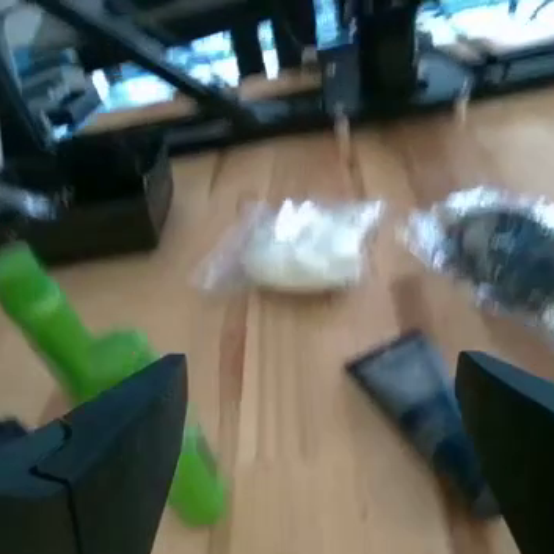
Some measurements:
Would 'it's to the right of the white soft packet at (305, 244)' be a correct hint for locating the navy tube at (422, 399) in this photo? Yes
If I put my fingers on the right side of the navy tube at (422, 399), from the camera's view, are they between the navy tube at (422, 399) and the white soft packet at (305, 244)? No
